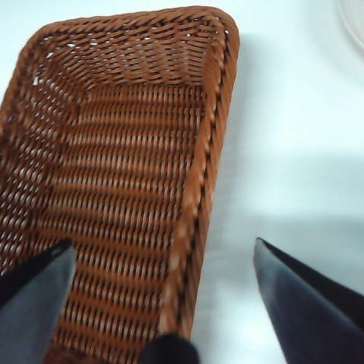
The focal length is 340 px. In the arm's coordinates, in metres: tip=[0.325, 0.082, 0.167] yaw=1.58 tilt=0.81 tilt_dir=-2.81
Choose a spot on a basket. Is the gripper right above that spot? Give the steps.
Basket: at (120, 174)
Going straight down, the gripper lands at: (226, 293)
Error right in the image ≈ -0.082 m
Error up in the image ≈ 0.098 m
Image right, in the arm's axes = (cos(yaw), sin(yaw)) = (cos(1.58), sin(1.58)) = (-0.009, 1.000)
Image up, in the arm's axes = (-sin(yaw), cos(yaw)) = (-1.000, -0.009)
Move = error right × image right + error up × image up = -0.082 × (-0.009, 1.000) + 0.098 × (-1.000, -0.009) = (-0.097, -0.083) m
New position = tip + move = (0.325, 0.082) + (-0.097, -0.083) = (0.228, -0.001) m
Length of the move = √((-0.097)² + (-0.083)²) = 0.128 m
Lined up (within 0.02 m)? 0.128 ≥ 0.02, so no
